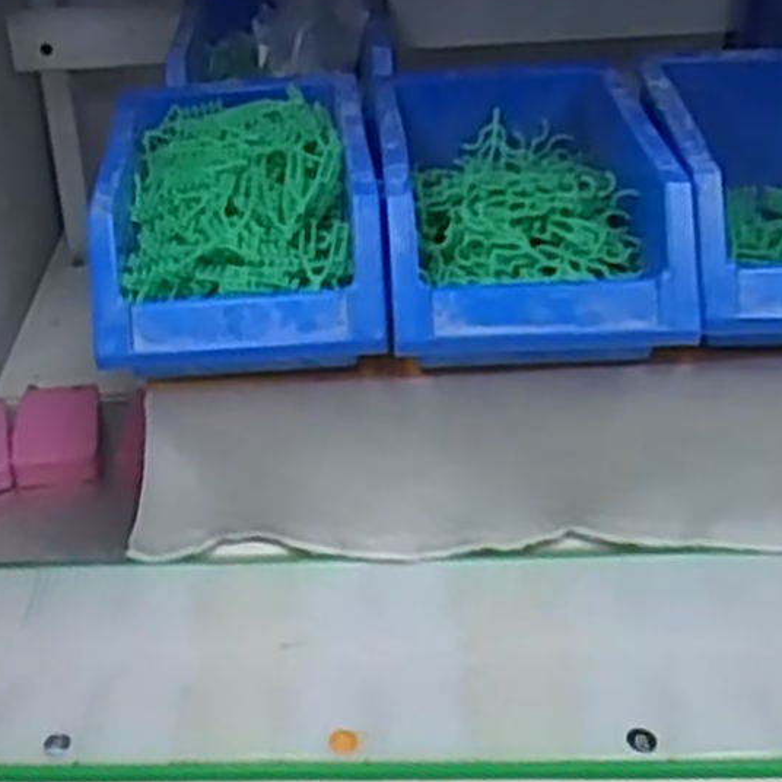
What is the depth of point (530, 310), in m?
0.510
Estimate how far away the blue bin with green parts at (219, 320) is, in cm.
54.8
